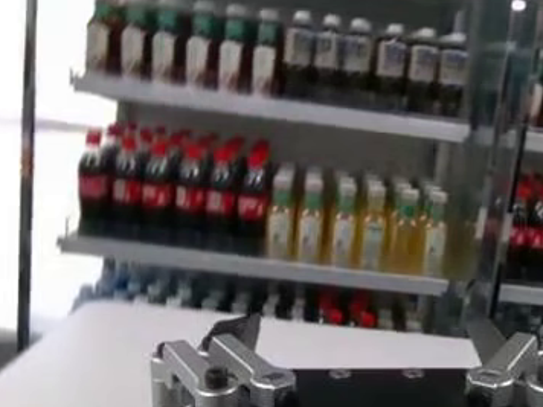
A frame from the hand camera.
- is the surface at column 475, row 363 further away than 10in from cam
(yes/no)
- Yes
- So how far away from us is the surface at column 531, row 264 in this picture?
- 44.1in
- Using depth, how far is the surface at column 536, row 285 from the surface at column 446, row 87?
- 20.1in
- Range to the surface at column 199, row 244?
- 46.1in
